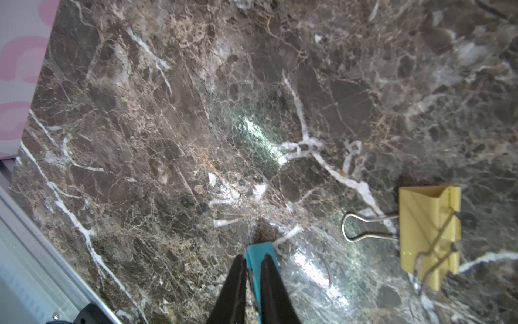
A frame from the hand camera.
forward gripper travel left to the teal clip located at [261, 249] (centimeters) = 3.3
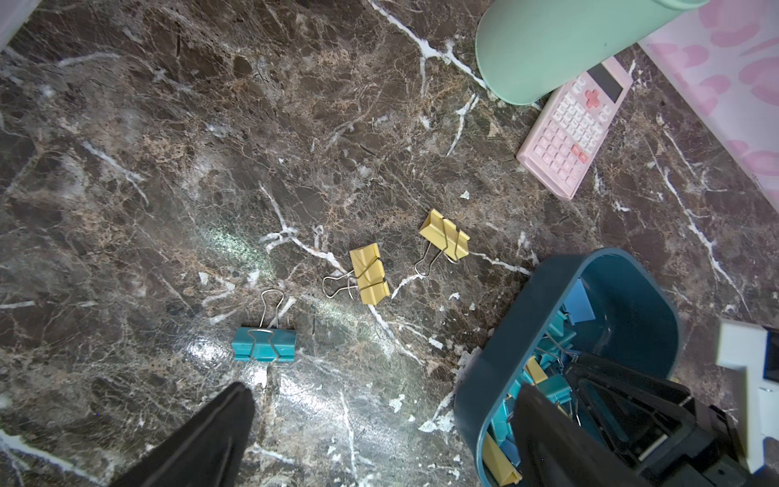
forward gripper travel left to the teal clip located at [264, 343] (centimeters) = 10.5
